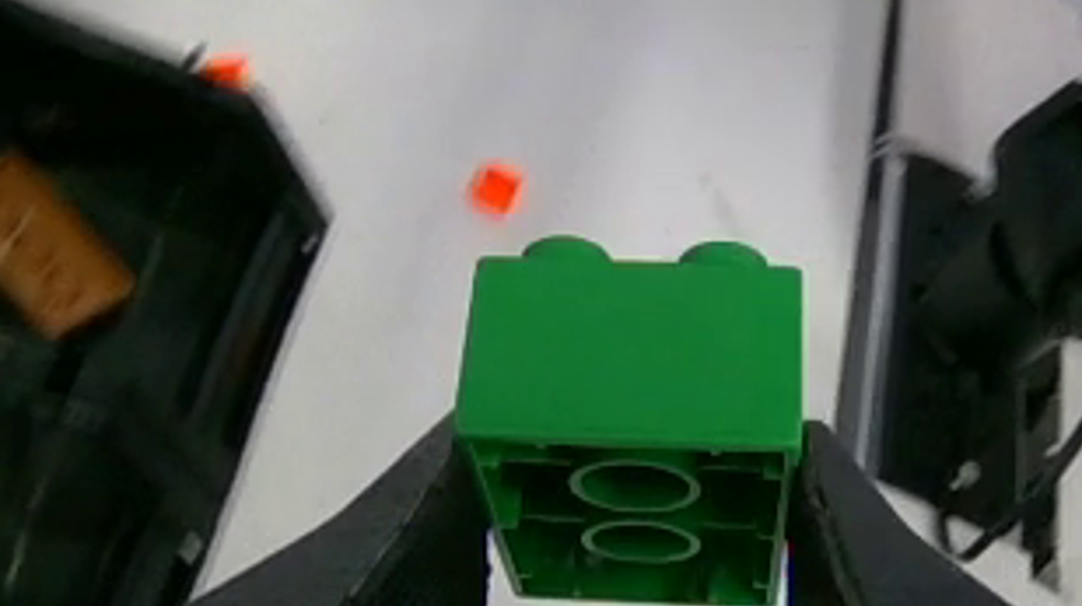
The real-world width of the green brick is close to 3.2 centimetres.
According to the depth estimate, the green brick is 12.8 centimetres from the camera.
